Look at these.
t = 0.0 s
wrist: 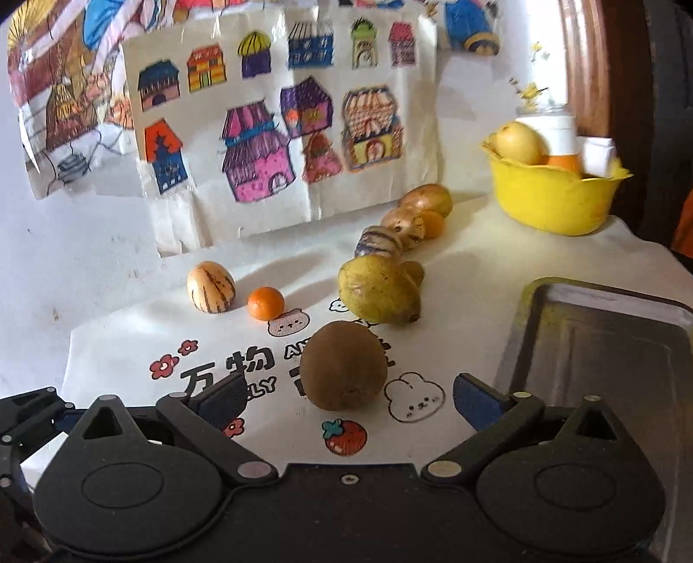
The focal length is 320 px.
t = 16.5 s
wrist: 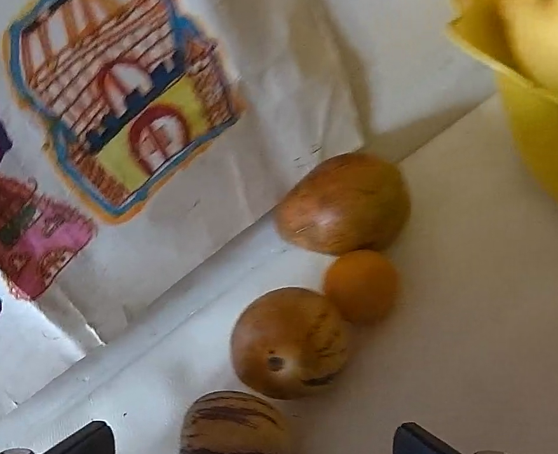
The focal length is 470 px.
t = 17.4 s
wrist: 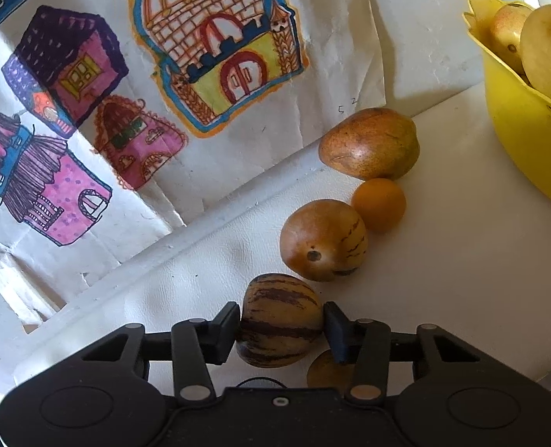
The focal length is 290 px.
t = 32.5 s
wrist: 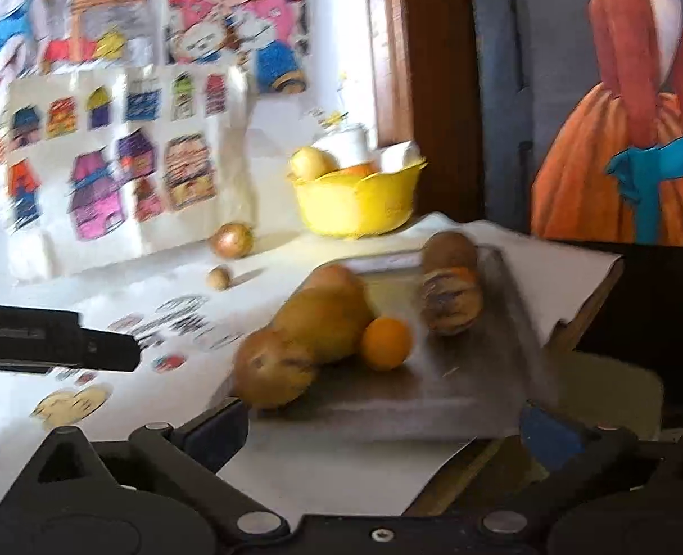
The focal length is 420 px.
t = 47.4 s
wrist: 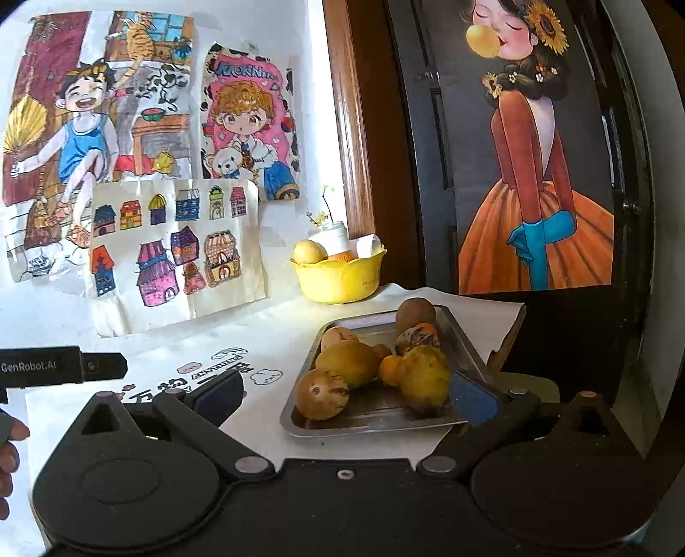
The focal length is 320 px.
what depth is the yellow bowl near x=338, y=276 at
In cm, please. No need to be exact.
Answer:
61
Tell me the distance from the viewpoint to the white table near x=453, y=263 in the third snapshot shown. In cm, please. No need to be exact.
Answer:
15
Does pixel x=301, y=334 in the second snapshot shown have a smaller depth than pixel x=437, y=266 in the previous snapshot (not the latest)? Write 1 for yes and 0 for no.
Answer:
1
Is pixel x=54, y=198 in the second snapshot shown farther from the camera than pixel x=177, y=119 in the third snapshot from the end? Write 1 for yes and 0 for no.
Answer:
1
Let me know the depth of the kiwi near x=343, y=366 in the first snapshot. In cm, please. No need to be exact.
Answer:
18
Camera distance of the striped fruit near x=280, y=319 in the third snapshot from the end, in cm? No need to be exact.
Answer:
12
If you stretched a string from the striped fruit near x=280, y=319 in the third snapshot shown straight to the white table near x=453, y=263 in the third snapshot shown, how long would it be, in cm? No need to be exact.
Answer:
11
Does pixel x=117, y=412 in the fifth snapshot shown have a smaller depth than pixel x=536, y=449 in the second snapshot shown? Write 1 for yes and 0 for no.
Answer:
1
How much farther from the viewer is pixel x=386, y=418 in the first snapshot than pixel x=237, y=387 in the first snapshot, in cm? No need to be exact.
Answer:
8
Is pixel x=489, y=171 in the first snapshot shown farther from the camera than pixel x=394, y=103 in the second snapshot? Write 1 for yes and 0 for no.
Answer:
1
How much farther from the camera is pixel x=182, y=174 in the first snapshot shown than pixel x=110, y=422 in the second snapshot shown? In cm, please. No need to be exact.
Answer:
7
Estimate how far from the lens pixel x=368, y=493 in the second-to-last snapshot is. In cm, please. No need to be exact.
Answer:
18
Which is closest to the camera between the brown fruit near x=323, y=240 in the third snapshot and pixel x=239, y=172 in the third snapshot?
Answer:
brown fruit near x=323, y=240 in the third snapshot
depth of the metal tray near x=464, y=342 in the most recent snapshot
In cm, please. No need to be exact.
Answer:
36
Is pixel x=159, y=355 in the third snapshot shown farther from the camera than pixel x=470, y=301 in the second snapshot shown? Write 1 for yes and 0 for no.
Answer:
0
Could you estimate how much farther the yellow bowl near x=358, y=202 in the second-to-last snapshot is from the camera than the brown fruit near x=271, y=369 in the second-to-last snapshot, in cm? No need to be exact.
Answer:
32
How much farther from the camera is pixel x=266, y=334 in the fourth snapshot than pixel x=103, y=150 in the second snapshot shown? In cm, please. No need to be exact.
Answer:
6
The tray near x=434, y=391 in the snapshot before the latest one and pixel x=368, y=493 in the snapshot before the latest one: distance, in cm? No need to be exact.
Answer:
8
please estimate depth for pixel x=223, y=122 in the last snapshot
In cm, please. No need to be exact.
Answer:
55
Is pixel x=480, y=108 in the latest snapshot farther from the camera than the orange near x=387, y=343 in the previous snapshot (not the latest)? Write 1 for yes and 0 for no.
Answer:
1
